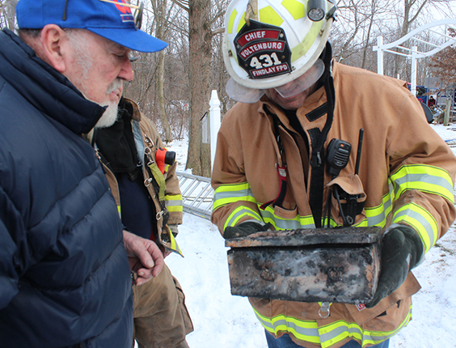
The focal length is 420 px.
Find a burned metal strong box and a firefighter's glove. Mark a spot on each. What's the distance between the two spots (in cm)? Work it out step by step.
Burned metal strong box: pixel (307, 265), depth ≈ 85.5 cm
Firefighter's glove: pixel (397, 259), depth ≈ 83.5 cm
Gap across the image ≈ 17.4 cm
Depth gap = 85.5 - 83.5 = 2.0 cm
Total distance = √(gap across the image² + depth gap²) = √(17.4² + 2.0²) = 17.5 cm
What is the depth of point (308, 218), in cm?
101.4
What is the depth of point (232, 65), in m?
1.038
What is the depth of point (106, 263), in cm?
85.1
